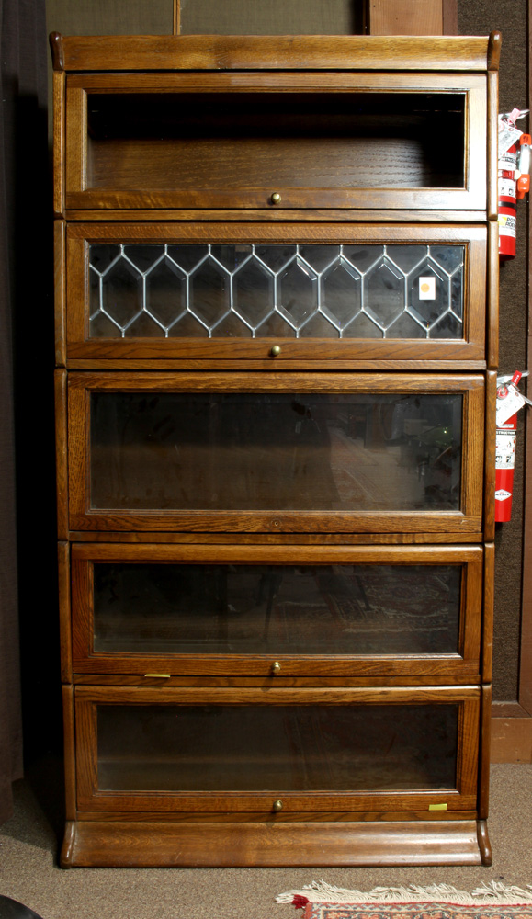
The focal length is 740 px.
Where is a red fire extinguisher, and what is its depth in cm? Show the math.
Location: (507, 203)
Edge pixels: (505, 258), (512, 144)
Apparent size = sqrt((512 - 505)^2 + (258 - 144)^2) = 114 px
Real size: about 27.0 cm
Depth = focal length * real size / apparent size = 740 * 27.0 / 114 = 175.3 cm
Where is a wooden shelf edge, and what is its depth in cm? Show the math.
Location: (275, 51)
Edge pixels: (50, 47), (495, 54)
Apparent size = sqrt((495 - 50)^2 + (54 - 47)^2) = 445 px
Real size: about 84.7 cm
Depth = focal length * real size / apparent size = 740 * 84.7 / 445 = 140.8 cm
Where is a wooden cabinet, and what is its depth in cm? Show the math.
Location: (277, 446)
Edge pixels: (277, 40), (277, 864)
Apparent size = 864 - 40 = 824 px
Real size: about 166.3 cm
Depth = focal length * real size / apparent size = 740 * 166.3 / 824 = 149.3 cm
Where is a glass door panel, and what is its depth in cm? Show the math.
Location: (277, 290)
Edge pixels: (71, 290), (482, 294)
Apparent size = sqrt((482 - 71)^2 + (294 - 290)^2) = 411 px
Real size: about 81.6 cm
Depth = focal length * real size / apparent size = 740 * 81.6 / 411 = 146.9 cm
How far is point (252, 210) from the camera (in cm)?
143.9
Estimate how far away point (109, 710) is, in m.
1.511
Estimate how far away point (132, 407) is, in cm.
148.6
